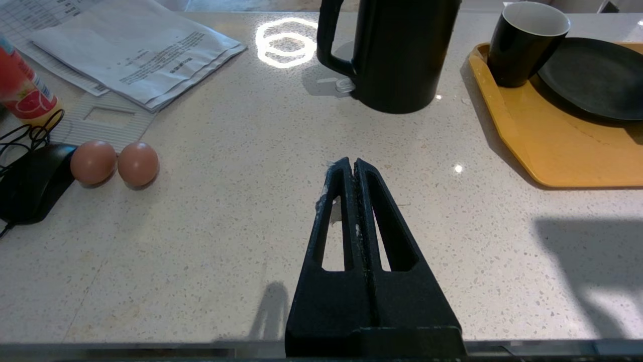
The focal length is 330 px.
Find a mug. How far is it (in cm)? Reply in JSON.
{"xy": [514, 47], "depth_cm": 46.0}
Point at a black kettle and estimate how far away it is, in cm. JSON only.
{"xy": [405, 26], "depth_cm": 38.4}
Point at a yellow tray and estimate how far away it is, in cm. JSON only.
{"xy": [574, 152], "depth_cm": 44.5}
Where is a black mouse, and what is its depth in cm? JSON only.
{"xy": [36, 180], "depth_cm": 38.2}
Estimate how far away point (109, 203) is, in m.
0.394
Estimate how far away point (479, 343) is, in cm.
31.3
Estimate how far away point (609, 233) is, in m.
0.378
